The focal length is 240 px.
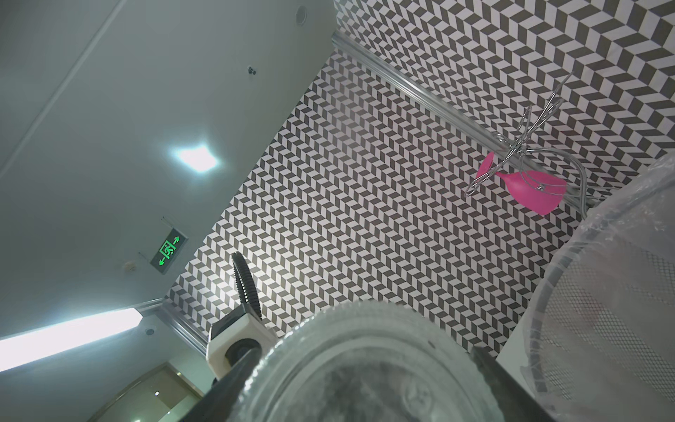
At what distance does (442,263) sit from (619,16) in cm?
56.2

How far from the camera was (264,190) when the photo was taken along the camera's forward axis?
780 mm

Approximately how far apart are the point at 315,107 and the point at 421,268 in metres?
0.599

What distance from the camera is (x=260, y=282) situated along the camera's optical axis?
75.5 centimetres

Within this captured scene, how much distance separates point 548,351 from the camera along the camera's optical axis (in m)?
0.216

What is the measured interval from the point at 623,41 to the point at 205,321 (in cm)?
112.2

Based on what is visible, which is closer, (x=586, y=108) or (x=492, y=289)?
(x=586, y=108)

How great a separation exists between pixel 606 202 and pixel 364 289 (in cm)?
58.2

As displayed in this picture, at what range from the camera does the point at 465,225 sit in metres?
0.721

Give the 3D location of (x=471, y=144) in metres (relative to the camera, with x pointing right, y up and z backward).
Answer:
(0.368, 0.219, -0.736)

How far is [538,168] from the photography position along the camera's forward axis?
0.727 meters

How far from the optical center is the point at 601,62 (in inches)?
16.19

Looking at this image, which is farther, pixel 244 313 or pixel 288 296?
pixel 288 296

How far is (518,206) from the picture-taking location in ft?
2.347

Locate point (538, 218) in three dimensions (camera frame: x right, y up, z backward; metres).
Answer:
(0.554, 0.004, -0.709)

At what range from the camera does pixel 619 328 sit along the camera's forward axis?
222 mm

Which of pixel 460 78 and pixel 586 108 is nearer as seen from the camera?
pixel 586 108
